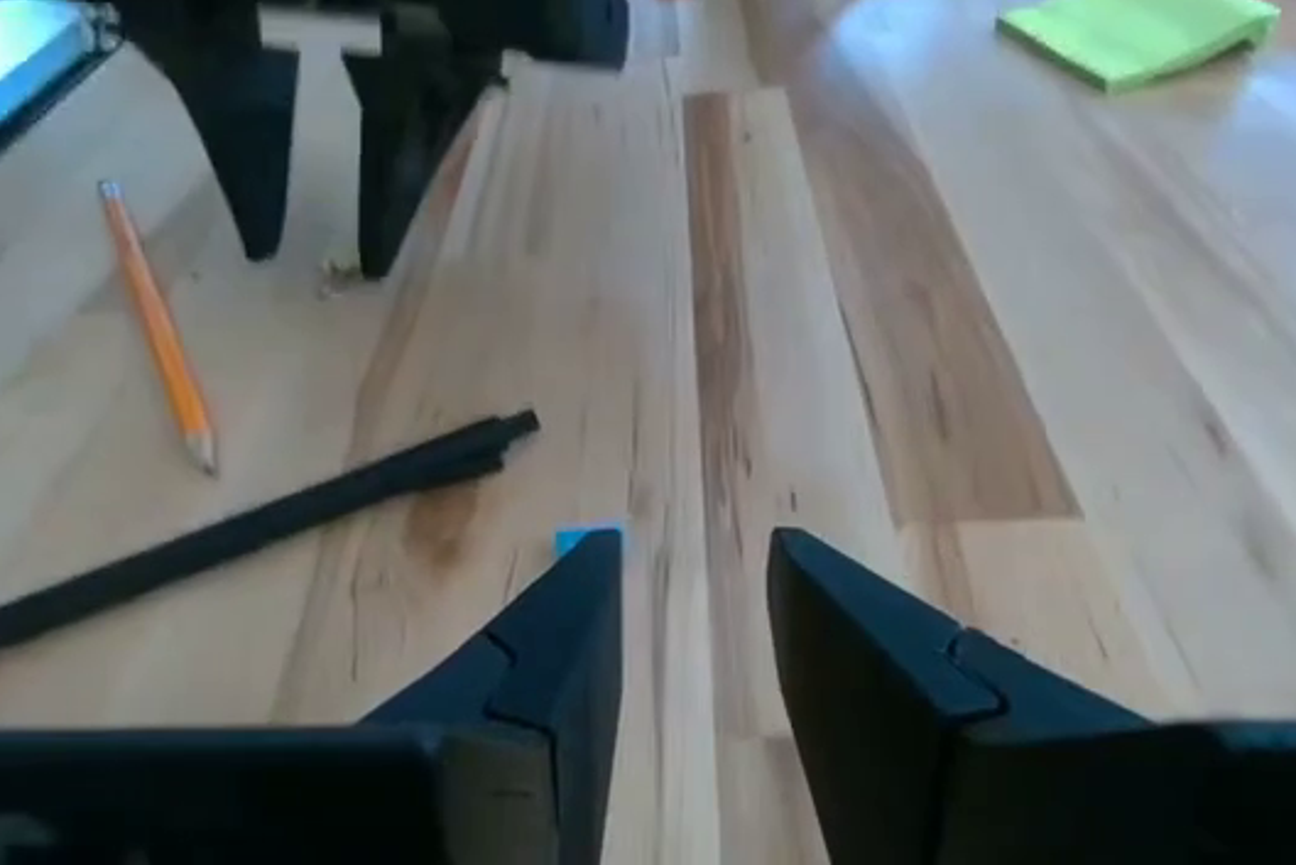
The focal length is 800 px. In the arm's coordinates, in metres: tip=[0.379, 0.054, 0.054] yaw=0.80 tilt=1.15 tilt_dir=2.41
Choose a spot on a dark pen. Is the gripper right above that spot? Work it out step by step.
Dark pen: pixel (251, 535)
Where the gripper would land: (715, 761)
Error right in the image ~ -0.109 m
Error up in the image ~ 0.055 m
Image right, in the arm's axes = (cos(yaw), sin(yaw)) = (cos(0.80), sin(0.80)) = (0.697, 0.717)
Image up, in the arm's axes = (-sin(yaw), cos(yaw)) = (-0.717, 0.697)
Move = error right * image right + error up * image up = -0.109 * (0.697, 0.717) + 0.055 * (-0.717, 0.697) = (-0.115, -0.040) m
Goal = tip + move = (0.379, 0.054) + (-0.115, -0.040) = (0.264, 0.014) m
Length of the move = sqrt((-0.115)**2 + (-0.040)**2) = 0.122 m
Lined up (within 0.02 m)? 0.122 >= 0.02, so no
